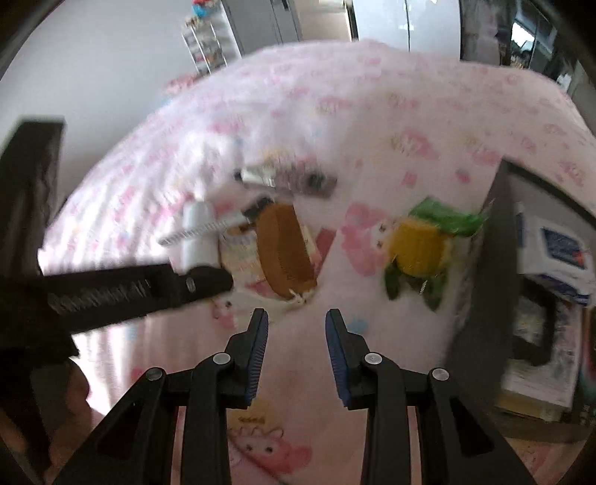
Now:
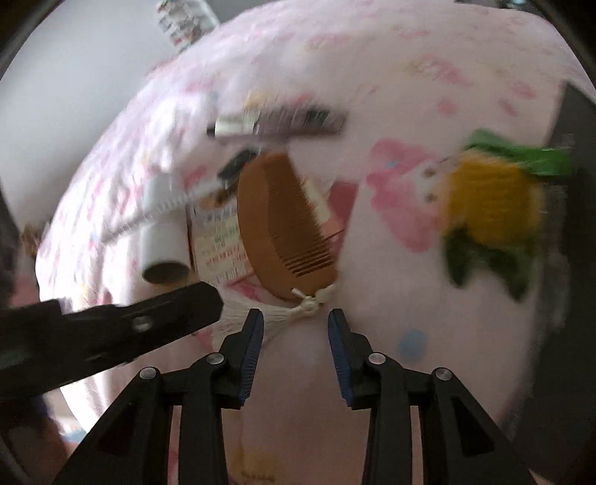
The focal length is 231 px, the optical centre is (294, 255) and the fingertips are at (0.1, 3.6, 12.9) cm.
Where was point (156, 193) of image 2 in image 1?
[197, 218]
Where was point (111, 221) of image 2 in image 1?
[144, 227]
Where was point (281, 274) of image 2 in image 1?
[283, 282]
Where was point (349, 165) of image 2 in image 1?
[332, 219]
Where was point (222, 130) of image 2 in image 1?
[247, 178]
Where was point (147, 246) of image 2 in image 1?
[191, 254]
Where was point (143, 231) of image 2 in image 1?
[187, 243]
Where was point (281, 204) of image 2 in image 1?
[287, 239]
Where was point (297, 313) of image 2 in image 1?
[291, 304]
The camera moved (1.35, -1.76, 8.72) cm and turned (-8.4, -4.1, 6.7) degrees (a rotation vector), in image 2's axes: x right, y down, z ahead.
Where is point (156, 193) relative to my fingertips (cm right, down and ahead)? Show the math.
In image 1: (197, 218)
Lens distortion: too large to triangulate
Depth by eye: about 16.3 cm
Right of the camera: about -11.6 cm
Down from the camera: about -5.2 cm
Offset = (right, down, depth) - fingertips = (-11.6, -5.2, 16.3) - (0.1, 3.6, 12.9) = (-11.7, -8.8, 3.4) cm
Between the fingers? no
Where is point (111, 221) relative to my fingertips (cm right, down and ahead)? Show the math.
In image 1: (144, 227)
Lens distortion: too large to triangulate
Depth by eye: about 22.1 cm
Right of the camera: about -23.0 cm
Down from the camera: about -4.2 cm
Offset = (right, down, depth) - fingertips = (-23.0, -4.2, 22.1) - (0.1, 3.6, 12.9) = (-23.1, -7.8, 9.2) cm
Between the fingers? no
